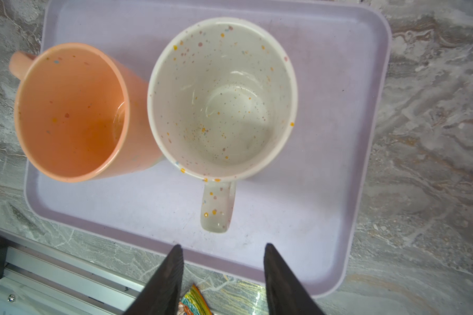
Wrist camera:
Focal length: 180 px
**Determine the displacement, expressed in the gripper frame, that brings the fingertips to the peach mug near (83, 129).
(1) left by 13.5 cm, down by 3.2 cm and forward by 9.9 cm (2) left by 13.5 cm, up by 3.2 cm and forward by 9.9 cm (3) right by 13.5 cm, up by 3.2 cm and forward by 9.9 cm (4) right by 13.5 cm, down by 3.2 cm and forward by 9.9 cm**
2

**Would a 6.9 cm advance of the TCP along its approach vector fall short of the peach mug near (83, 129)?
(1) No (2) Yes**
2

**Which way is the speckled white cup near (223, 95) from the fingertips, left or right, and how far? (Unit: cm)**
Right by 0.1 cm.

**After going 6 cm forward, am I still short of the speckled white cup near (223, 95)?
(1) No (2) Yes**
2

